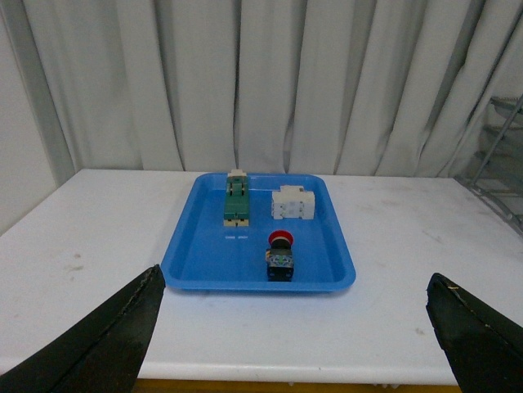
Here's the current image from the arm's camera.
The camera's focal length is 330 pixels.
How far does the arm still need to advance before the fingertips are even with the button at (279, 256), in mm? 273 millimeters
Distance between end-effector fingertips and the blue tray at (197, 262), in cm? 40.2 centimeters
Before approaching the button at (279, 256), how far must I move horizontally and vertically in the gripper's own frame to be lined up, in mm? right 17 millimeters, then down 220 millimeters
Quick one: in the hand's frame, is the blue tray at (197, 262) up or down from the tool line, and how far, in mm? down 251 millimeters
